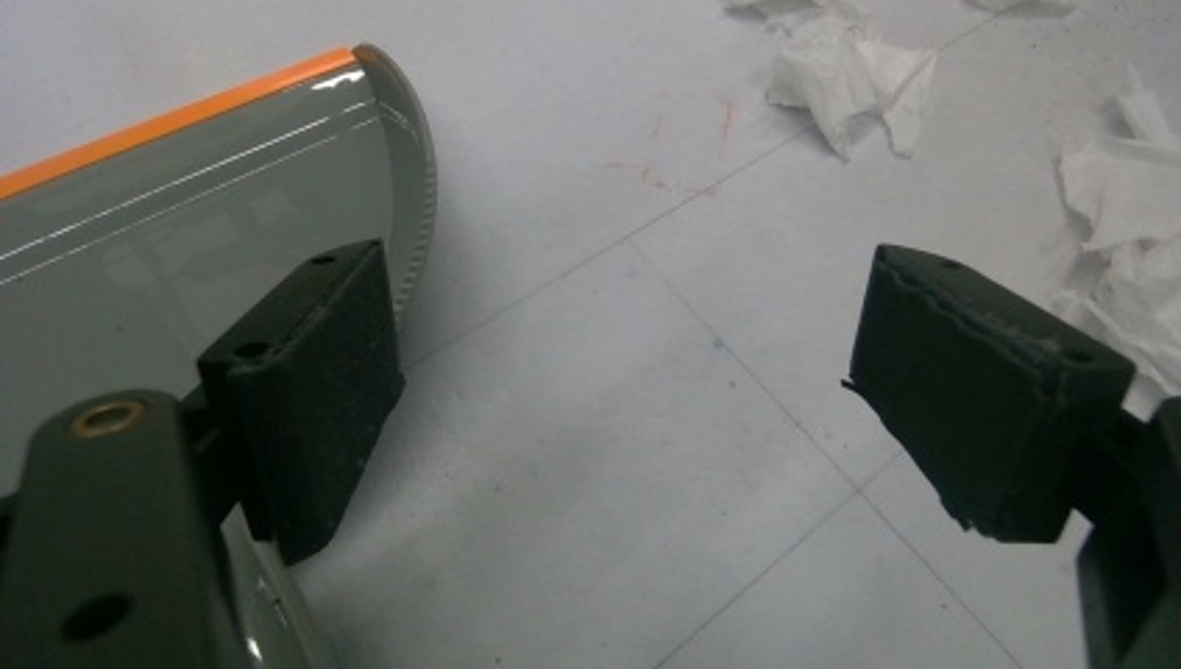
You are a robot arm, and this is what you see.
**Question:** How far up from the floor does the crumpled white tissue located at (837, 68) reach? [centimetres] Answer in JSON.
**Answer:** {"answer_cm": 1.9}

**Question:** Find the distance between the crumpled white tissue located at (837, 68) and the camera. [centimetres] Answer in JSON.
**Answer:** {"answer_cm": 19.2}

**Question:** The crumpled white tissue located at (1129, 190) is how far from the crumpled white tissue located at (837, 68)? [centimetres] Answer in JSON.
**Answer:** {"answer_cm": 9.8}

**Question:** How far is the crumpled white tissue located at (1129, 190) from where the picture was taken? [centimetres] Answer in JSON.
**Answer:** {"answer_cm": 18.7}

